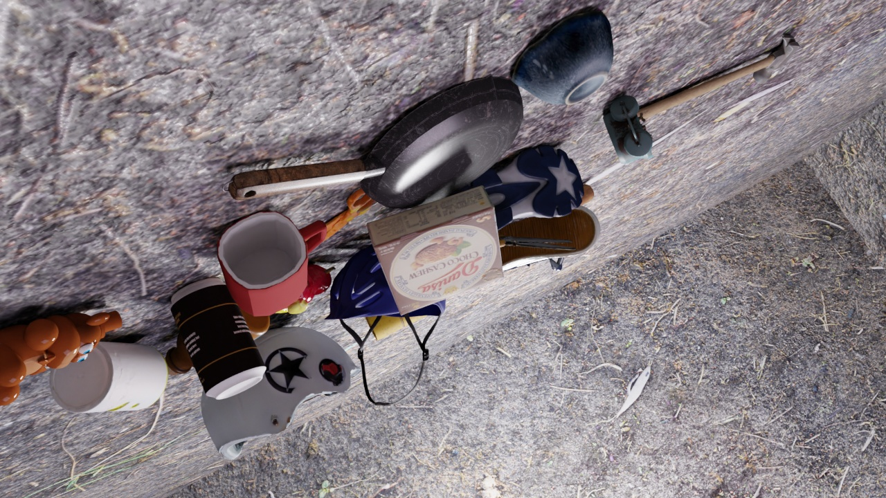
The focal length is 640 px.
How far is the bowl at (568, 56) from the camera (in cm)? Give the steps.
Edge pixels: (517, 86), (606, 17)
True span across the line of sight ≈ 11.3 cm
Span in pixels = sqrt((606 - 517)^2 + (86 - 17)^2) = 113 px
Depth = focal length * true span / span in pixels = 640 * 11.3 / 113 = 64.0 cm
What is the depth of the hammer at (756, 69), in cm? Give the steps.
Edge pixels: (642, 120), (795, 41)
True span across the line of sight ≈ 27.5 cm
Span in pixels = sqrt((795 - 642)^2 + (120 - 41)^2) = 172 px
Depth = focal length * true span / span in pixels = 640 * 27.5 / 172 = 102.3 cm
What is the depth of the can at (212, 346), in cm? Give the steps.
Edge pixels: (188, 284), (238, 394)
True span across the line of sight ≈ 14.0 cm
Span in pixels = sqrt((238 - 188)^2 + (394 - 284)^2) = 121 px
Depth = focal length * true span / span in pixels = 640 * 14.0 / 121 = 74.0 cm
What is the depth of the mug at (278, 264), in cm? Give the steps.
Edge pixels: (219, 239), (325, 239)
True span across the line of sight ≈ 11.2 cm
Span in pixels = 325 - 219 = 106 px
Depth = focal length * true span / span in pixels = 640 * 11.2 / 106 = 67.6 cm
